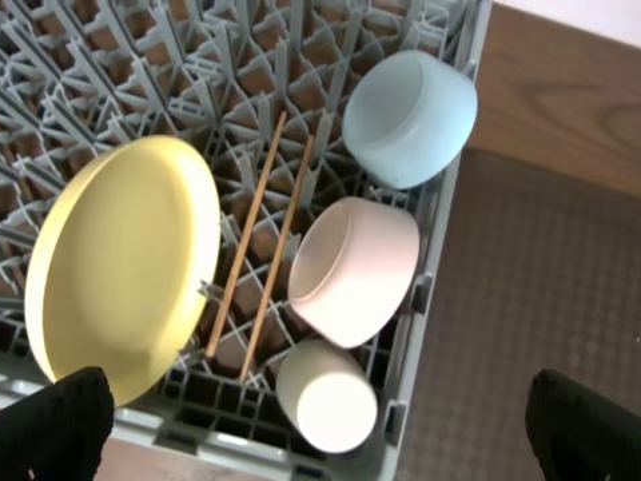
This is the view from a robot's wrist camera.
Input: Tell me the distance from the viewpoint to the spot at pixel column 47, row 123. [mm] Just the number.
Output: 407
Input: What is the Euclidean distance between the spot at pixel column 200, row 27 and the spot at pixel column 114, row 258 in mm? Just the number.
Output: 274
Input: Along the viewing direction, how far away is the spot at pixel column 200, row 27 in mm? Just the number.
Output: 437
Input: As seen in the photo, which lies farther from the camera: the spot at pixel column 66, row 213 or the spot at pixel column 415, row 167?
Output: spot at pixel column 415, row 167
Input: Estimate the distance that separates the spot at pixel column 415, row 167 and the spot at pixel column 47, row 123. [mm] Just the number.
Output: 346
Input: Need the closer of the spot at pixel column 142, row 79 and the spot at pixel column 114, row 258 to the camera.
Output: spot at pixel column 114, row 258
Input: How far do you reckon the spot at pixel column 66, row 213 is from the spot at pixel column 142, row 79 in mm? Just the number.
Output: 198
